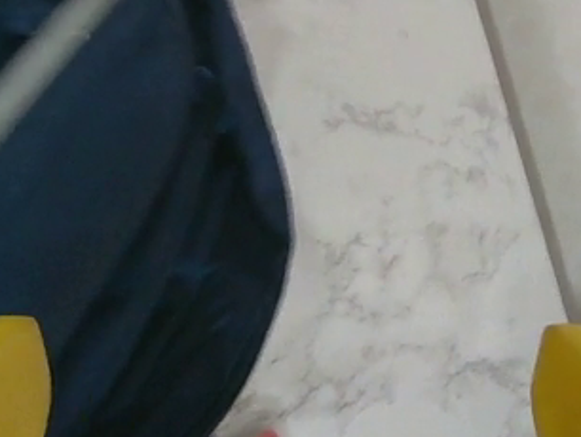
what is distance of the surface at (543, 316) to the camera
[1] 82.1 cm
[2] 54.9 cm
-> [2]
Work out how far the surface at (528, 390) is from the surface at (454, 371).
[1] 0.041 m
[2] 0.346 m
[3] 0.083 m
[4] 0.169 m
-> [3]
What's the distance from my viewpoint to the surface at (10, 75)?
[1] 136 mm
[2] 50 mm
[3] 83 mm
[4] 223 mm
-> [4]
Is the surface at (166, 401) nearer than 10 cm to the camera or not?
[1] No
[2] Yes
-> [1]
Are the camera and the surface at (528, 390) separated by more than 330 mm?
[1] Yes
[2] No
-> [1]
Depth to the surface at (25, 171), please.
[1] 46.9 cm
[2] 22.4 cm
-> [2]
